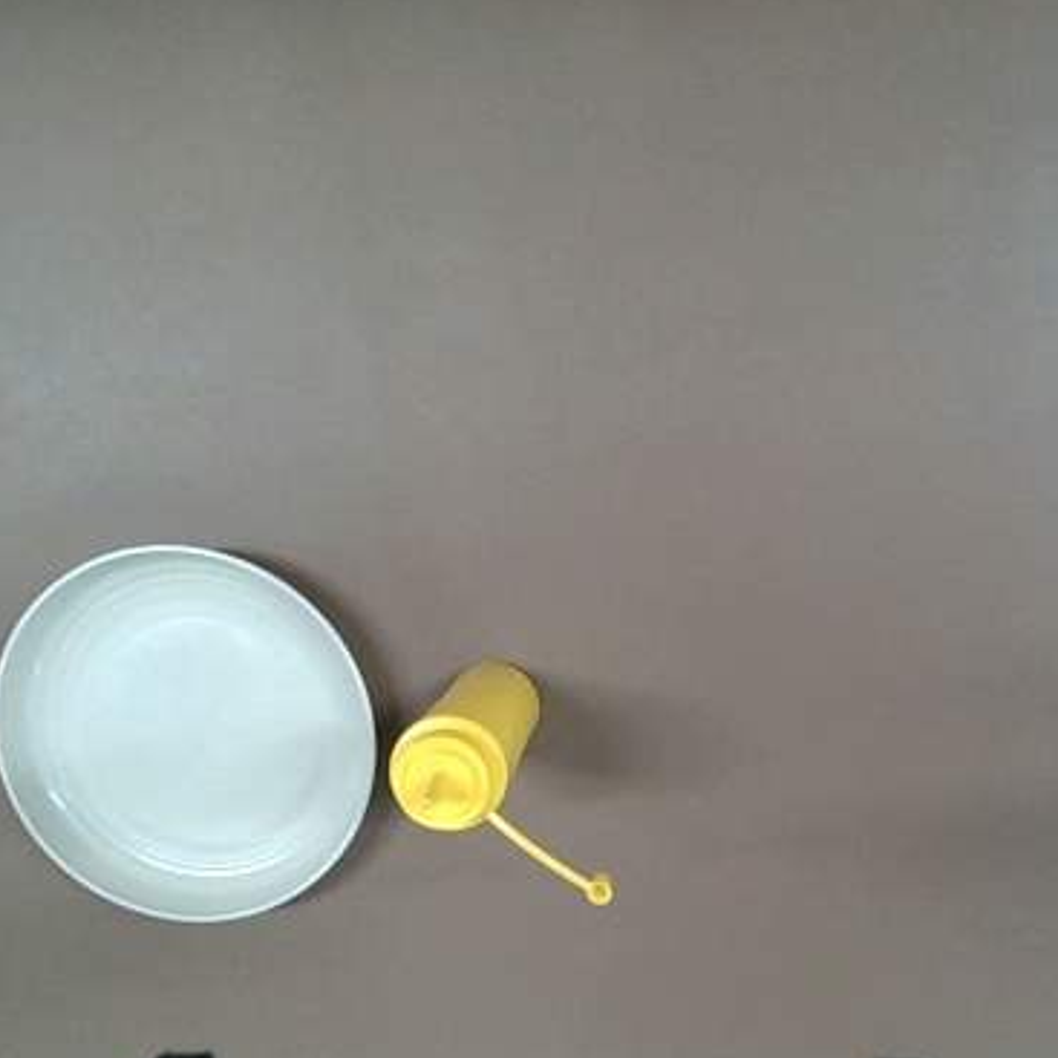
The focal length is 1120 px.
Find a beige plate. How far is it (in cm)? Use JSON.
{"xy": [180, 733], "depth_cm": 58.8}
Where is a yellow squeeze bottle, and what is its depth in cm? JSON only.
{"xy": [465, 750], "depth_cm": 43.0}
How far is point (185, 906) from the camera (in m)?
0.591
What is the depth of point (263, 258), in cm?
54.4
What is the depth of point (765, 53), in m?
0.520
